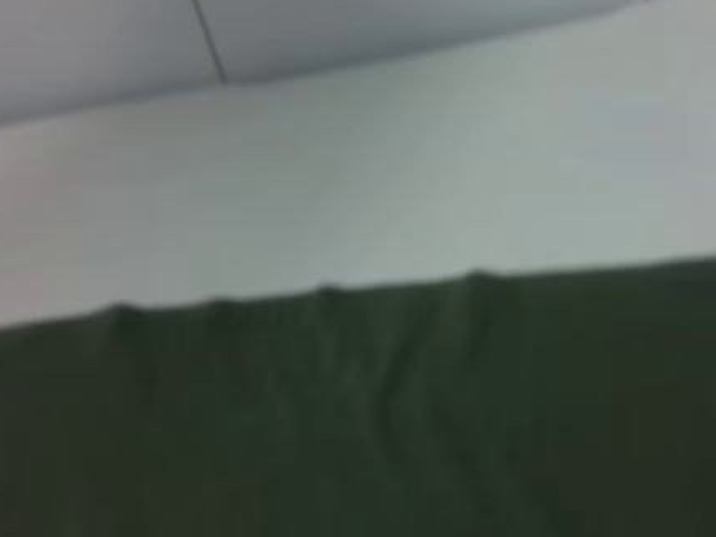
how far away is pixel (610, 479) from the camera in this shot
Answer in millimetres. I'd estimate 375 millimetres.
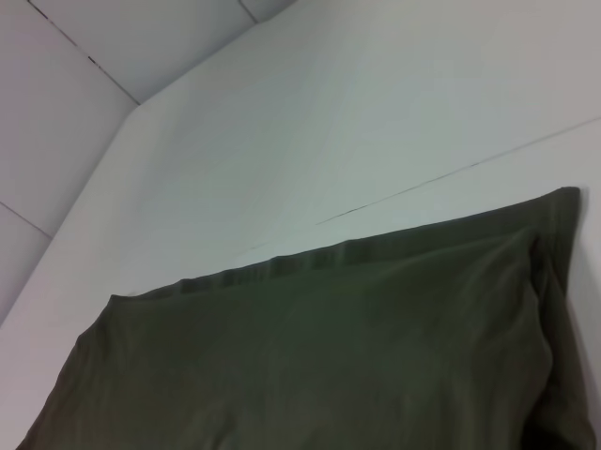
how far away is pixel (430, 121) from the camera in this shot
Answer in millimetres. I'd estimate 498 millimetres.
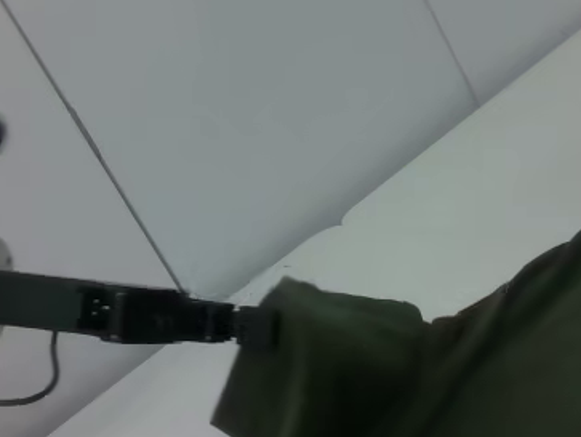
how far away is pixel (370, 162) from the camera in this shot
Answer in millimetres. I'd estimate 1007 millimetres.
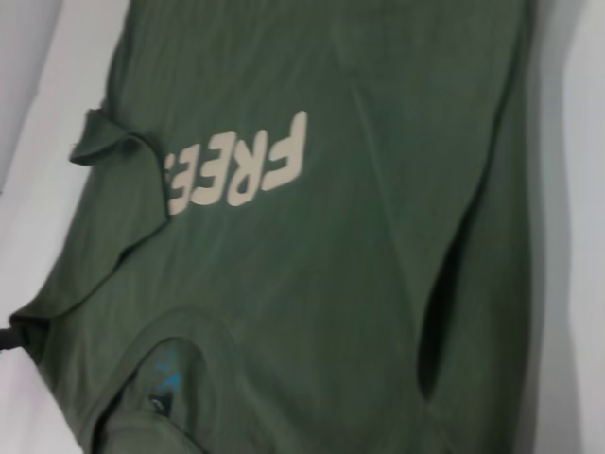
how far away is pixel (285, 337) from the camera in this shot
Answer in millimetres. I'd estimate 301 millimetres.
